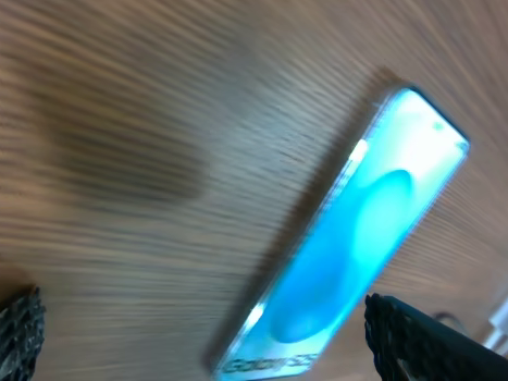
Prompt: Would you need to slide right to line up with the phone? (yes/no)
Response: yes

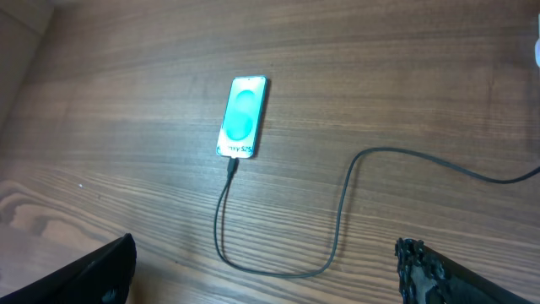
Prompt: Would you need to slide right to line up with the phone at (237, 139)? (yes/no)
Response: no

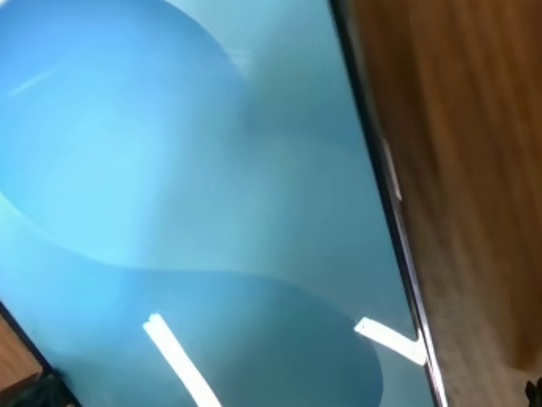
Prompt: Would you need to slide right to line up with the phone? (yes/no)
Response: no

